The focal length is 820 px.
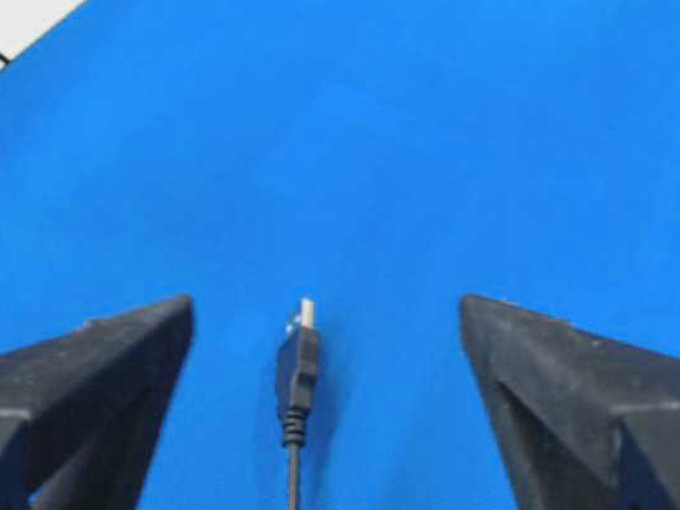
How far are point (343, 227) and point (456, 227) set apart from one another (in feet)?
0.139

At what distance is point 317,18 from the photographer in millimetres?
371

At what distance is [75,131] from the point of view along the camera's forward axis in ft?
0.997

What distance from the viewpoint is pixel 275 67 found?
0.345 m

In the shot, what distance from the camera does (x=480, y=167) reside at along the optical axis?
32.6cm

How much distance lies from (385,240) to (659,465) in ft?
0.700

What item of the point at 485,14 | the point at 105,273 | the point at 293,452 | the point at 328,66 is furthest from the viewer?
the point at 485,14

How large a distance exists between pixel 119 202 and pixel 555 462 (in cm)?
20.3

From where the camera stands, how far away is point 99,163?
0.973ft

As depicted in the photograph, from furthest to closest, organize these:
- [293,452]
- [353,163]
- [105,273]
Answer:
[353,163] → [105,273] → [293,452]

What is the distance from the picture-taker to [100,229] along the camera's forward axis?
0.279 meters

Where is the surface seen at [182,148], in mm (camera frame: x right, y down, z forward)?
(-59, -40, 308)

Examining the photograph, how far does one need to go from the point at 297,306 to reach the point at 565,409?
0.166m

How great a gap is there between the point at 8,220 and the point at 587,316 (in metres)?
0.201

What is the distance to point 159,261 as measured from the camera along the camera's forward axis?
27.4cm

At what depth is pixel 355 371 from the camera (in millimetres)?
259

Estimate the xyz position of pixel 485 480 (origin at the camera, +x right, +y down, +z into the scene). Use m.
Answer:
(0.043, 0.067, 0.243)

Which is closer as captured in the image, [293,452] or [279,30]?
[293,452]

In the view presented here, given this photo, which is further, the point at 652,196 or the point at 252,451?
the point at 652,196

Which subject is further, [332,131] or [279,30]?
[279,30]

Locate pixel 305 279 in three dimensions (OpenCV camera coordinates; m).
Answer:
(-0.012, 0.008, 0.279)

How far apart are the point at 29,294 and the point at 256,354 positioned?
2.91 inches

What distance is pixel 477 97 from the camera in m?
0.353
